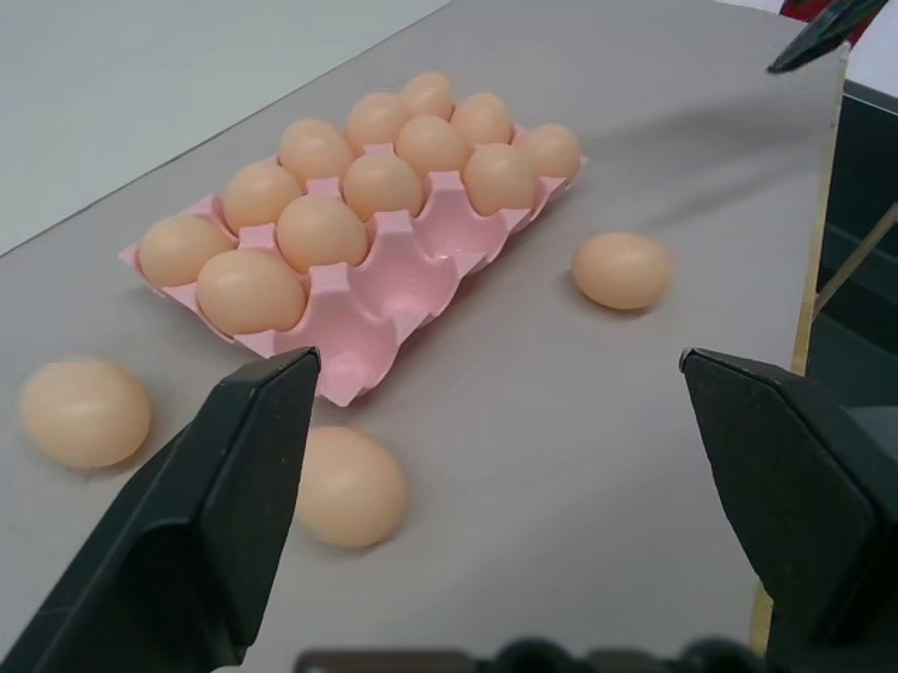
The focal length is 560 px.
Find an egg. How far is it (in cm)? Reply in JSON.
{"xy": [354, 490], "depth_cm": 18.2}
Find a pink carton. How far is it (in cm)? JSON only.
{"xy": [366, 307], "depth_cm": 24.7}
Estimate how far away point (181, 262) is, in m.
0.233
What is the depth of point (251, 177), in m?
0.261
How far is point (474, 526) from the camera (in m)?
0.203
